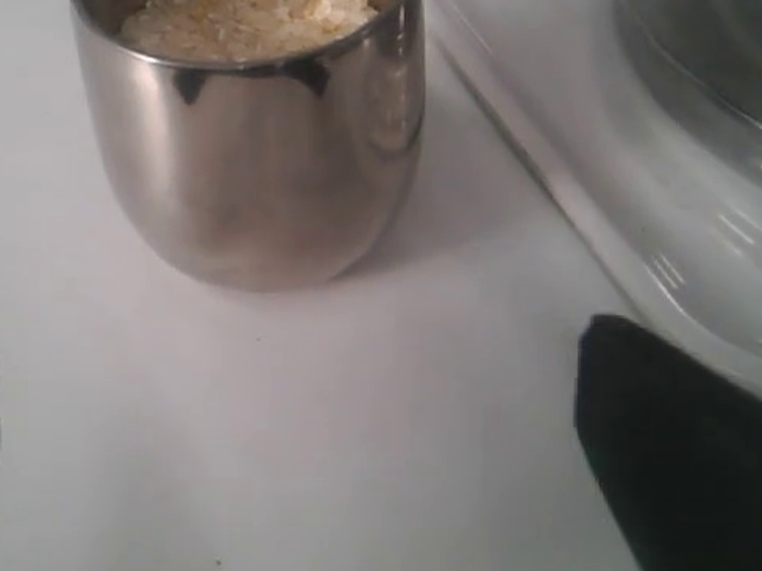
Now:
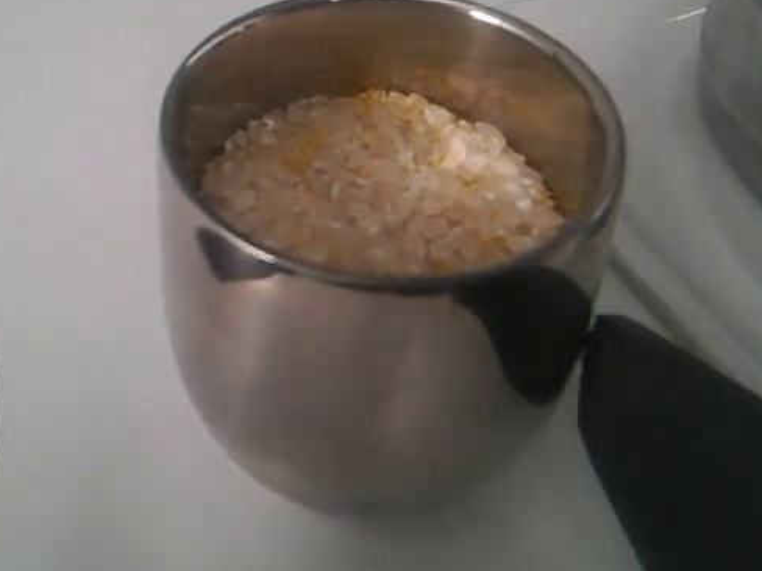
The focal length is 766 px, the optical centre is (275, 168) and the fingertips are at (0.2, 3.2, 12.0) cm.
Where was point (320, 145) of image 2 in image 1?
[218, 3]
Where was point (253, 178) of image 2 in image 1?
[161, 26]
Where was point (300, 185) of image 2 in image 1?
[197, 31]
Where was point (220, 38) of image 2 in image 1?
out of view
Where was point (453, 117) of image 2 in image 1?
out of view
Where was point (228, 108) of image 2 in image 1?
out of view
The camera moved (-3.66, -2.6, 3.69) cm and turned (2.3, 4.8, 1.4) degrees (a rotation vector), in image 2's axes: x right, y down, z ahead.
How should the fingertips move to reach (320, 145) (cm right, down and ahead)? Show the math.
Match in image 1: (218, 3)
Lens distortion: small
Corrected for the turn = (218, 3) rotated by (-2.3, -4.8, -1.4) degrees = (150, 36)
Disparity in x = 150 - 320 = -170 px
Pixels from centre = 150 - 275 = -125 px
Depth = (focal length × move right - pixels from centre × move ahead) / disparity = (766 × (-3.66) - (-125) × 3.69) / (-170) = (-2803.56 - (-461.25)) / (-170) = -2342.31 / (-170) = 13.8 cm
Right of the camera = (x - centre x) × depth / focal length = (320 - 275) × 13.8 / 766 = 0.8 cm
Down from the camera = (y - centre y) × depth / focal length = (145 - 168) × 13.8 / 766 = -0.4 cm
From the fingertips = (right, down, depth) - fingertips = (0.8, -0.4, 13.8) - (0.2, 3.2, 12.0) = (0.6, -3.6, 1.8) cm
Between the fingers? no
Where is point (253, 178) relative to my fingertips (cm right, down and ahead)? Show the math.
Match in image 1: (161, 26)
Lens distortion: small
Corrected for the turn = (161, 26) rotated by (-2.3, -4.8, -1.4) degrees = (92, 59)
Disparity in x = 92 - 253 = -161 px
Pixels from centre = 92 - 275 = -183 px
Depth = (focal length × move right - pixels from centre × move ahead) / disparity = (766 × (-3.66) - (-183) × 3.69) / (-161) = (-2803.56 - (-675.27)) / (-161) = -2128.29 / (-161) = 13.2 cm
Right of the camera = (x - centre x) × depth / focal length = (253 - 275) × 13.2 / 766 = -0.4 cm
Down from the camera = (y - centre y) × depth / focal length = (178 - 168) × 13.2 / 766 = 0.2 cm
From the fingertips = (right, down, depth) - fingertips = (-0.4, 0.2, 13.2) - (0.2, 3.2, 12.0) = (-0.6, -3.0, 1.2) cm
Between the fingers? no
